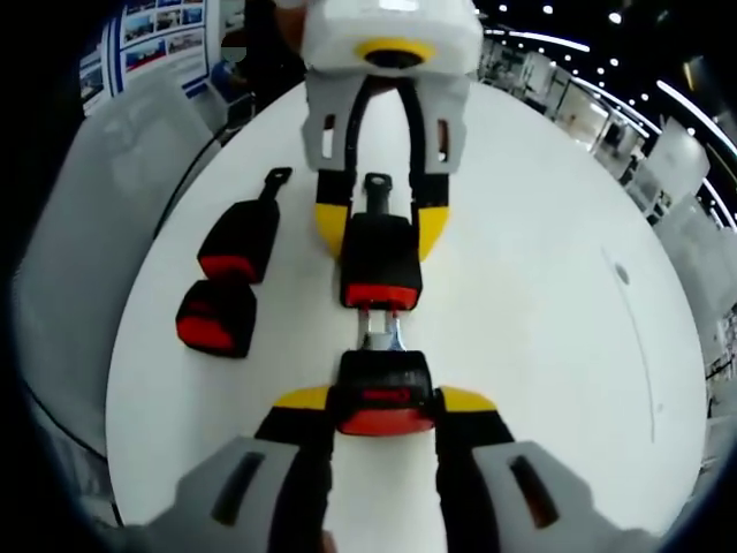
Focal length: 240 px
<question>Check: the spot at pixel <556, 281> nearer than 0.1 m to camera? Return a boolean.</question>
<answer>false</answer>
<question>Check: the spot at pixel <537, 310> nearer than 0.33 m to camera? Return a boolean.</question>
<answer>true</answer>
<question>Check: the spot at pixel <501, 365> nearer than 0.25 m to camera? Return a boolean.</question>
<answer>true</answer>
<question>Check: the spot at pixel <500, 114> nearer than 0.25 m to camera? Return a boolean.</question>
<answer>false</answer>
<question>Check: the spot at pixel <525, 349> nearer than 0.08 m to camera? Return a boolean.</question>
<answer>false</answer>
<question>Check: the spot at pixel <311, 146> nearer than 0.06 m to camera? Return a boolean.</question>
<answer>false</answer>
